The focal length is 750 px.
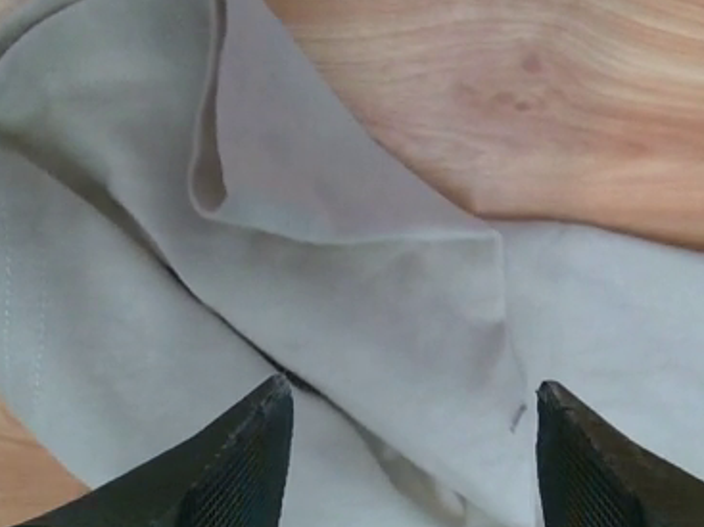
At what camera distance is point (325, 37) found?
18.4 centimetres

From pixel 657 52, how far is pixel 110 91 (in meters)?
0.141

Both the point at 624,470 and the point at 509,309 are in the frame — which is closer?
the point at 624,470

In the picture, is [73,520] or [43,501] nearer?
[73,520]

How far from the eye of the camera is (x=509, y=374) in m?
0.214

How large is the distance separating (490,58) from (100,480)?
0.470ft

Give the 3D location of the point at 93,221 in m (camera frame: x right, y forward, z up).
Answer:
(-0.059, 0.176, 0.009)

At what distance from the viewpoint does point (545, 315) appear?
0.228m

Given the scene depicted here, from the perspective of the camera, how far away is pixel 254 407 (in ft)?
0.420

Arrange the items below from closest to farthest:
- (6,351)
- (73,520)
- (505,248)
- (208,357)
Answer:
1. (73,520)
2. (6,351)
3. (208,357)
4. (505,248)

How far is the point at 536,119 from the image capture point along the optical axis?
0.662ft

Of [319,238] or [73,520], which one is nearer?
[73,520]

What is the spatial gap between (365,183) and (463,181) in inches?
1.35

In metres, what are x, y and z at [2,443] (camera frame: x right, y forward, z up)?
(-0.099, 0.219, -0.052)

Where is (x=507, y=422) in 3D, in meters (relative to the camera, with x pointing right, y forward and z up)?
(0.045, 0.211, -0.046)

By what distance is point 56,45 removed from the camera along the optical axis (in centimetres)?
17.1

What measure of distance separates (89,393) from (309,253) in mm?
62

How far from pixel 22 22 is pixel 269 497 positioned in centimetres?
11.4

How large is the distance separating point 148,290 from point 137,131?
38 millimetres

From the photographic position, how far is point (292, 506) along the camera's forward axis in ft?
0.700

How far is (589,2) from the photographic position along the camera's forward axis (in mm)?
190

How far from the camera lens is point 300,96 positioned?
0.587 ft

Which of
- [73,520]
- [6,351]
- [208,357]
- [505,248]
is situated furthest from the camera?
[505,248]
